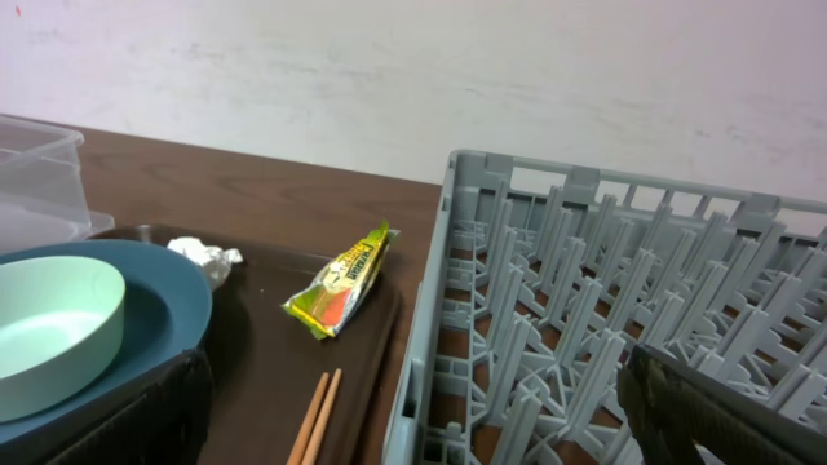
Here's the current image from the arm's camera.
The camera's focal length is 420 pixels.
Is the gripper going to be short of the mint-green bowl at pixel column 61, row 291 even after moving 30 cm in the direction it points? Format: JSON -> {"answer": false}
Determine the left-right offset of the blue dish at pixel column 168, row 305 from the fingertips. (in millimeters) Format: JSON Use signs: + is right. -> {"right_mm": -184}
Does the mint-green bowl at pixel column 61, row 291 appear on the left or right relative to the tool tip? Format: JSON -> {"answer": "left"}
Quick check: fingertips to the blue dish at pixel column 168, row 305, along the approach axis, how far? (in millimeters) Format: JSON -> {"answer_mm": 190}
